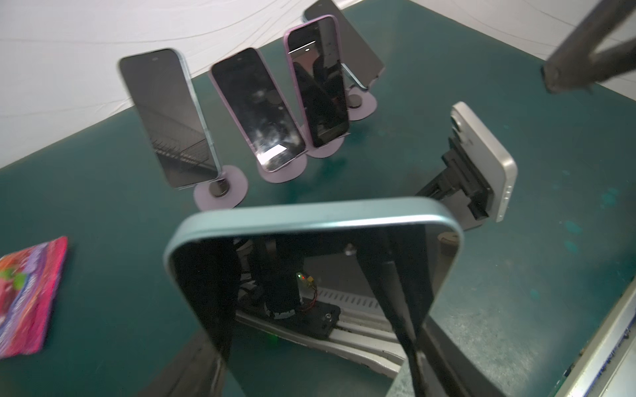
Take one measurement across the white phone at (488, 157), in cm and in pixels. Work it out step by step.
Physical size ≈ 8.7 cm
Opposite edges: (468, 106), (508, 204)
Size in the image = √((508 − 468)² + (204 − 106)²) = 106 px
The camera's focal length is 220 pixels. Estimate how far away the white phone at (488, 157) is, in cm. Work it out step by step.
Distance = focal length × physical size / size in the image = 220 × 8.7 / 106 = 18.1 cm
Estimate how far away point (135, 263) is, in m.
0.31
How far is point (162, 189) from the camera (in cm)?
37.0
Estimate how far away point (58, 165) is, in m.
0.41
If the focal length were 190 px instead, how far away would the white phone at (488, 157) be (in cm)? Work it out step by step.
Distance = focal length × physical size / size in the image = 190 × 8.7 / 106 = 15.6 cm
